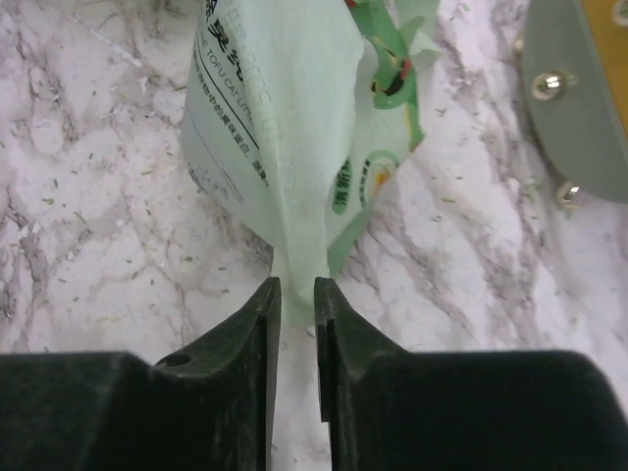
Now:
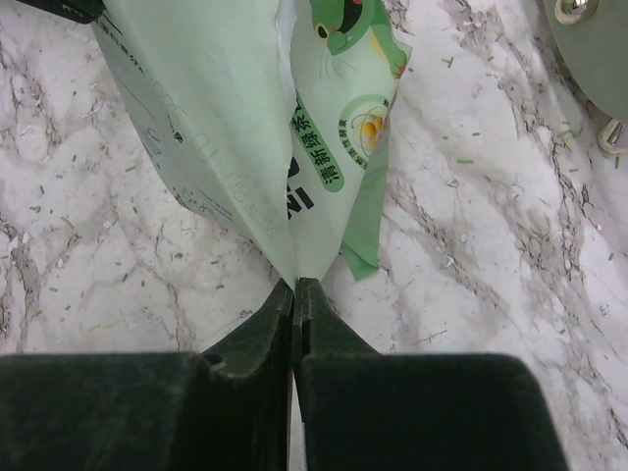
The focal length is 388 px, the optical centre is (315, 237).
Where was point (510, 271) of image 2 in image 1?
[477, 298]
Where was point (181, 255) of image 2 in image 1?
[190, 259]
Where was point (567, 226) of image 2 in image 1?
[526, 264]
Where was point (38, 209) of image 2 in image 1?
[51, 201]
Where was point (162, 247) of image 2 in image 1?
[173, 250]
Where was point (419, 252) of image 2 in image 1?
[404, 275]
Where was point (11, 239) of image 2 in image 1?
[20, 228]
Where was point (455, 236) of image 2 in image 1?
[435, 265]
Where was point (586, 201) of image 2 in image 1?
[542, 245]
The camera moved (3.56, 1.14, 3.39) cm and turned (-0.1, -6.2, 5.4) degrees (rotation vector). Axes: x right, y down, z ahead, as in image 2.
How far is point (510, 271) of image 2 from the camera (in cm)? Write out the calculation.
Match in image 1: (477, 298)
Lens distortion: small
Corrected for the turn = (477, 298) rotated by (0.1, 6.2, -5.4) degrees = (534, 282)
Parallax in x = 534 - 510 = 24 px
Pixels from centre = 534 - 315 = 219 px
Depth = (focal length * move right - pixels from centre * move ahead) / parallax = (388 * 3.56 - 219 * 3.39) / 24 = (1381.28 - 742.41) / 24 = 638.87 / 24 = 26.6 cm
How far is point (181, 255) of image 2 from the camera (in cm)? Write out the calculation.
Match in image 1: (190, 259)
Lens distortion: small
Corrected for the turn = (190, 259) rotated by (0.1, 6.2, -5.4) degrees = (237, 267)
Parallax in x = 237 - 181 = 56 px
Pixels from centre = 237 - 315 = -78 px
Depth = (focal length * move right - pixels from centre * move ahead) / parallax = (388 * 3.56 - (-78) * 3.39) / 56 = (1381.28 - (-264.42)) / 56 = 1645.7 / 56 = 29.4 cm
